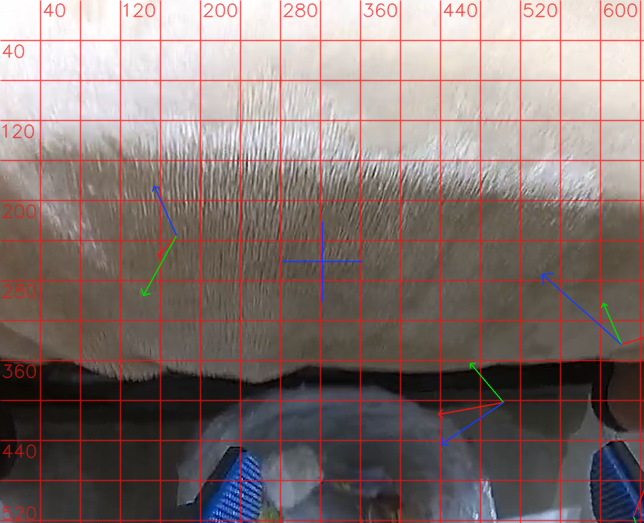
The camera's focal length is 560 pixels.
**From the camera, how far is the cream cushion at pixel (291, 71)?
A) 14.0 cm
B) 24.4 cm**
A

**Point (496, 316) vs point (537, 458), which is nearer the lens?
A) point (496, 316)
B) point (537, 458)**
A

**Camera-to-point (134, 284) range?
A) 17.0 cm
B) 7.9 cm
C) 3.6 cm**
A

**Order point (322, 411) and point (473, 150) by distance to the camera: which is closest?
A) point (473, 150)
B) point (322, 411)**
A

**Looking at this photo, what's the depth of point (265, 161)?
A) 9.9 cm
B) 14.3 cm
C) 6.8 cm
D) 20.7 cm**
B

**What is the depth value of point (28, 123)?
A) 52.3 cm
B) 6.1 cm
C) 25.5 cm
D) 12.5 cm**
D

